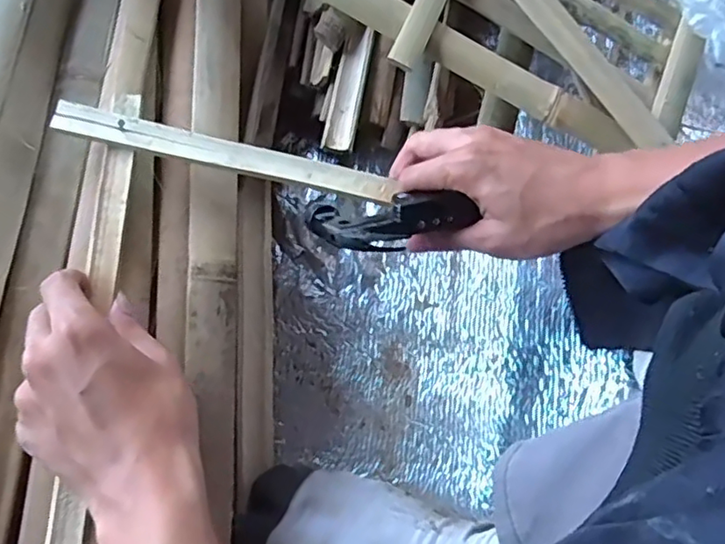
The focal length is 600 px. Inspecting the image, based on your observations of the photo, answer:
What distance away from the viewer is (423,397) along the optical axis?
0.480 meters

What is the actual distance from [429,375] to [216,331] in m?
0.178

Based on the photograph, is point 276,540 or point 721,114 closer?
point 276,540

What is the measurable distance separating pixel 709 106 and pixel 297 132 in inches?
14.20

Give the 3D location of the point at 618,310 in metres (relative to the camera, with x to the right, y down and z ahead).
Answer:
(0.167, 0.025, 0.394)

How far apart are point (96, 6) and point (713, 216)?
0.420 metres

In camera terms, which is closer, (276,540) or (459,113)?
(276,540)

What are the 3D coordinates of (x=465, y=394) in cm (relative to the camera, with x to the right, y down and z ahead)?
(8.1, 9.6, 47.5)

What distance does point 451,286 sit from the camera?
1.645 ft

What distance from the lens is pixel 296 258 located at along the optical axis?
0.512 meters

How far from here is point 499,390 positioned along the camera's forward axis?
1.537 ft

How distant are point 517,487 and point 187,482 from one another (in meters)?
0.173

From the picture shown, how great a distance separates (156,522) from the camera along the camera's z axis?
0.268 m

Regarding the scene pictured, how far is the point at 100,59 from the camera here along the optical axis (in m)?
0.430

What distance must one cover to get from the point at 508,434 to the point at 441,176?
0.692 ft

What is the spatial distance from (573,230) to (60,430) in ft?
0.976

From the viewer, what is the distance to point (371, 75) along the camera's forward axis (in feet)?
1.639

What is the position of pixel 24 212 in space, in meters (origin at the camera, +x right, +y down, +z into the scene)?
(-0.221, -0.039, 0.394)

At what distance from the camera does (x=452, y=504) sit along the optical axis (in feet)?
1.482

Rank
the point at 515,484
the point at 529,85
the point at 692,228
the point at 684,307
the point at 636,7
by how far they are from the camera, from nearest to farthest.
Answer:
the point at 684,307
the point at 692,228
the point at 515,484
the point at 529,85
the point at 636,7

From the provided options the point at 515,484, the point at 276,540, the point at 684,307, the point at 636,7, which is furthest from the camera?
the point at 636,7

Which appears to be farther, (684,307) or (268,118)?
(268,118)

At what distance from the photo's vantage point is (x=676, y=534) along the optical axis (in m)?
0.173
